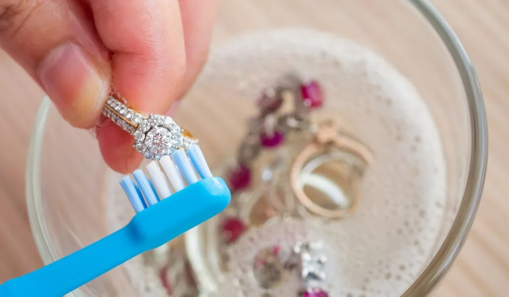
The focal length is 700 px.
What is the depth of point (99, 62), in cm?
17.3
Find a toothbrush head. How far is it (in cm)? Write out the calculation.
Location: (174, 195)
Edge pixels: (130, 224), (211, 173)
Apparent span = sqrt((211 - 130)**2 + (224 - 173)**2) = 96 px
Actual span ~ 2.0 cm
Depth = focal length * actual span / apparent span = 700 * 2.0 / 96 = 14.6 cm
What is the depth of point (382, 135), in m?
0.223
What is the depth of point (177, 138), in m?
0.163
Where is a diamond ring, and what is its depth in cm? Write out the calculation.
Location: (148, 130)
Edge pixels: (103, 108), (186, 148)
Apparent span = sqrt((186 - 103)**2 + (148 - 108)**2) = 92 px
Actual span ~ 2.1 cm
Depth = focal length * actual span / apparent span = 700 * 2.1 / 92 = 16.0 cm
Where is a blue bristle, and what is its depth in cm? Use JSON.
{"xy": [132, 194], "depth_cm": 15.7}
